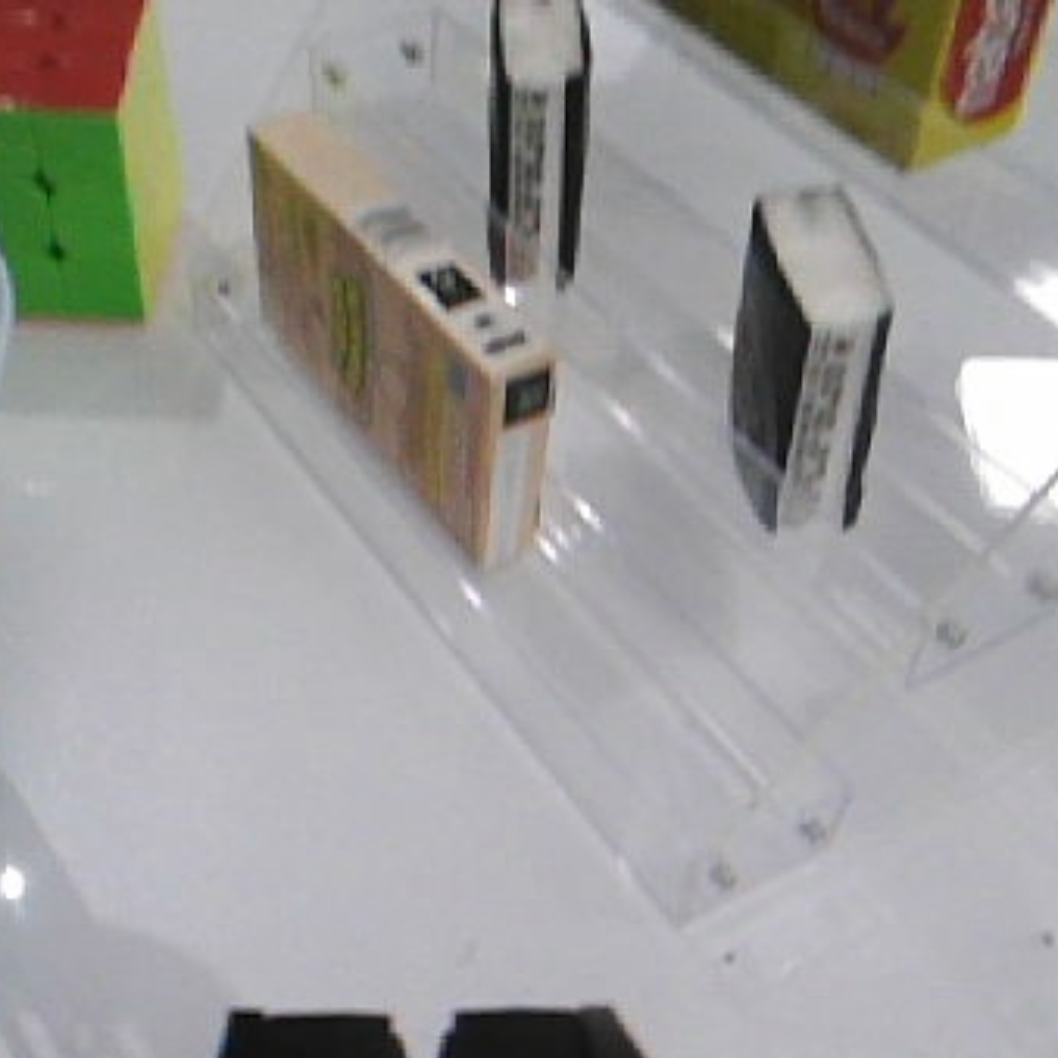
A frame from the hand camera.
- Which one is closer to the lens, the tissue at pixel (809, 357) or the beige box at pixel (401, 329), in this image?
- The tissue is closer.
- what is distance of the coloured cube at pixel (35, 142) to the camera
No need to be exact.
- The depth is 52 centimeters.
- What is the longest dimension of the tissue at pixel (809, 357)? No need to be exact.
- It comes to about 8 centimeters.
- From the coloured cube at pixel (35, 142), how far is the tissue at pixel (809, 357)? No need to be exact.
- 29 centimeters
